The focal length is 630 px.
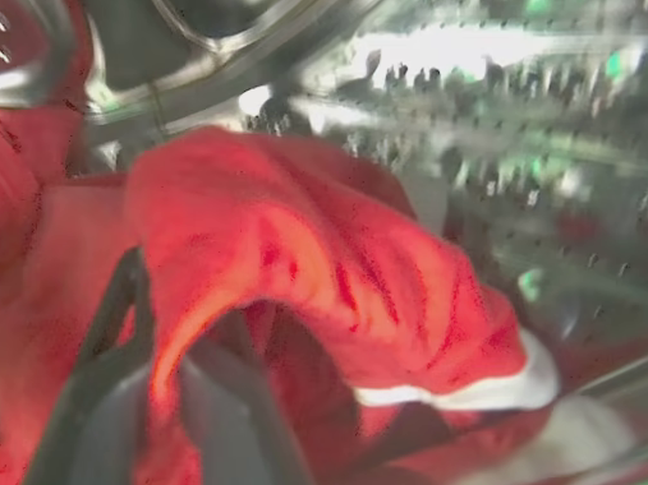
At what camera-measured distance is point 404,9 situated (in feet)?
1.224

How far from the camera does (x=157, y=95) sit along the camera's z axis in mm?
397

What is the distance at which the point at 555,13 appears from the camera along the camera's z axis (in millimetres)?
318

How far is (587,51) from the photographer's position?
0.304 m

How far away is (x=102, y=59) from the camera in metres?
0.367

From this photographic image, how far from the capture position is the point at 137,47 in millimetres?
370
